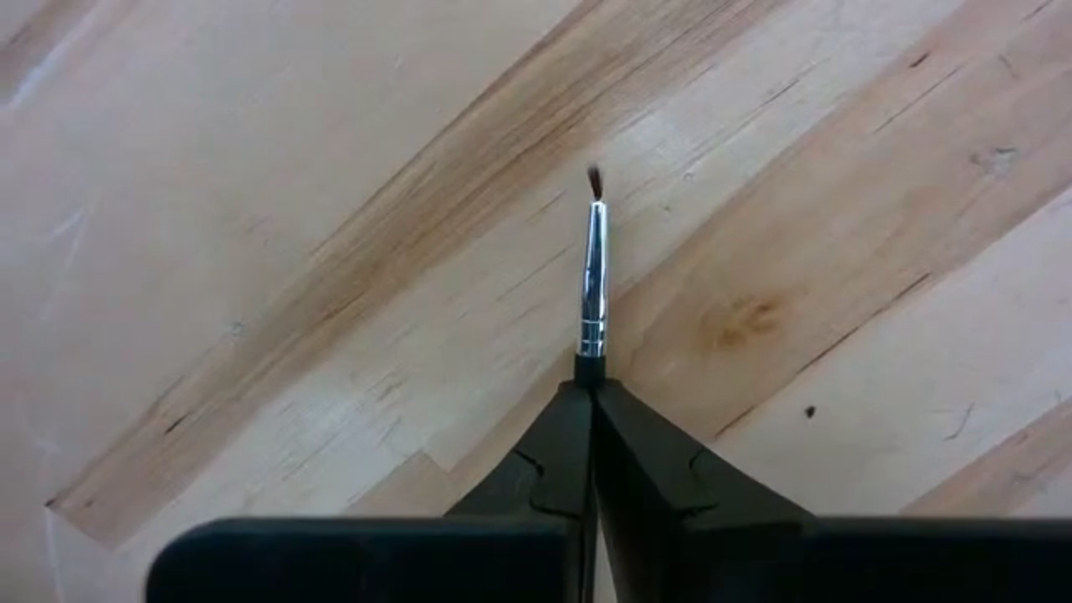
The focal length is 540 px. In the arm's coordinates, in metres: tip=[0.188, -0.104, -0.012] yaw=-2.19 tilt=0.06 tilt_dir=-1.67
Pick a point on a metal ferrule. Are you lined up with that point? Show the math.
Metal ferrule: at (590, 342)
Going straight down, the gripper lands at: (587, 391)
Error right in the image ≈ 0.000 m
Error up in the image ≈ 0.011 m
Image right, in the arm's axes = (cos(yaw), sin(yaw)) = (cos(-2.19), sin(-2.19)) = (-0.580, -0.814)
Image up, in the arm's axes = (-sin(yaw), cos(yaw)) = (0.814, -0.580)
Move = error right · image right + error up · image up = 0.000 · (-0.580, -0.814) + 0.011 · (0.814, -0.580) = (0.009, -0.006) m
Goal = tip + move = (0.188, -0.104) + (0.009, -0.006) = (0.197, -0.110) m
Length of the move = √(0.009² + (-0.006)²) = 0.011 m
Lined up (within 0.02 m)? 0.011 < 0.02, so yes
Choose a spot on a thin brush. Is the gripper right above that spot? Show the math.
Thin brush: at (590, 287)
Going straight down, the gripper lands at: (587, 391)
Error right in the image ≈ 0.000 m
Error up in the image ≈ 0.022 m
Image right, in the arm's axes = (cos(yaw), sin(yaw)) = (cos(-2.19), sin(-2.19)) = (-0.580, -0.814)
Image up, in the arm's axes = (-sin(yaw), cos(yaw)) = (0.814, -0.580)
Move = error right · image right + error up · image up = 0.000 · (-0.580, -0.814) + 0.022 · (0.814, -0.580) = (0.018, -0.013) m
Goal = tip + move = (0.188, -0.104) + (0.018, -0.013) = (0.206, -0.117) m
Length of the move = √(0.018² + (-0.013)²) = 0.022 m
Lined up (within 0.02 m)? 0.022 ≥ 0.02, so no
